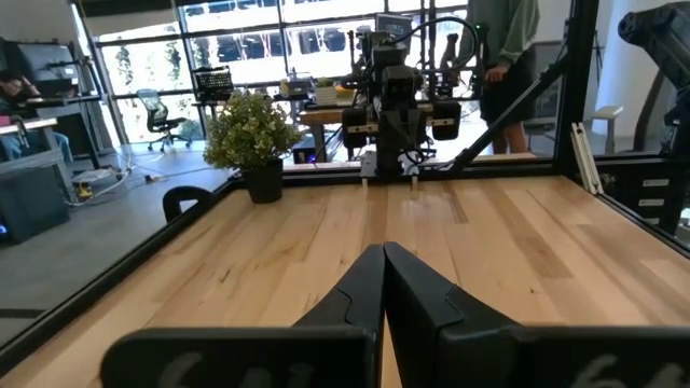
Prompt: At what distance from the camera does pixel (78, 69) appear in centimeters? Digits only.
Response: 366.2

Prompt: Say the depth of pixel (412, 273). Give it in centimeters. Digits only.
Response: 8.2

Prompt: What's the camera depth reading for pixel (605, 156) in centimeters? Digits only.
Response: 74.3

Prompt: From this vantage point, how far off is pixel (124, 45) in centimeters? Digits only.
Response: 412.9

Prompt: Order pixel (64, 31) and pixel (183, 206) by distance to the camera: which is closest?
Response: pixel (183, 206)

